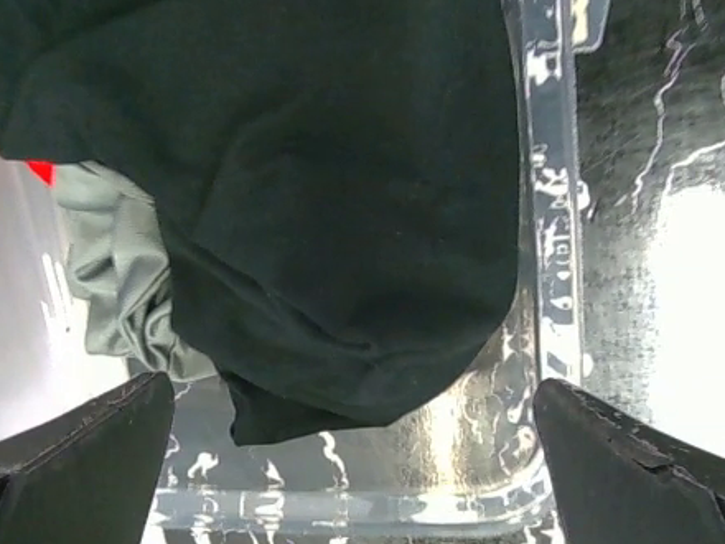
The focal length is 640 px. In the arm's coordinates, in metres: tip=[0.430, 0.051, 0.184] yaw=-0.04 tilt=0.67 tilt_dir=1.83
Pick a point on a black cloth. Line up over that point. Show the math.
Black cloth: at (313, 119)
Spot straight below the gripper: (402, 320)
Offset right in the picture ≈ -0.031 m
Offset up in the picture ≈ 0.064 m
Picture right, in the arm's axes = (cos(yaw), sin(yaw)) = (cos(-0.04), sin(-0.04)) = (0.999, -0.040)
Picture up, in the arm's axes = (-sin(yaw), cos(yaw)) = (0.040, 0.999)
Move = offset right * picture right + offset up * picture up = -0.031 * (0.999, -0.040) + 0.064 * (0.040, 0.999) = (-0.028, 0.065) m
Goal = tip + move = (0.430, 0.051) + (-0.028, 0.065) = (0.402, 0.116) m
Distance to move = sqrt((-0.028)^2 + 0.065^2) = 0.071 m
Lined up before moving (within 0.02 m)? 0.071 >= 0.02, so no
